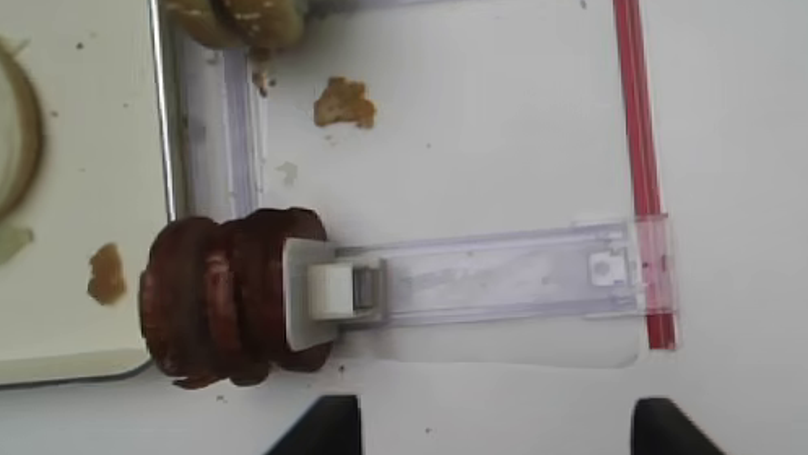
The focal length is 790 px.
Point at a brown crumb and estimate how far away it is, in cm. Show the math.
Position in the image: (340, 103)
Edges: (316, 101), (373, 103)
Size in the image = sqrt((373 - 316)^2 + (103 - 101)^2) = 57 px
Actual size ≈ 2.4 cm
Distance from the camera = focal length * actual size / size in the image = 790 * 2.4 / 57 = 33.3 cm
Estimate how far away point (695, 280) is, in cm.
30.7
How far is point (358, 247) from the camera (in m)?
0.324
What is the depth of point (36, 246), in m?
0.342
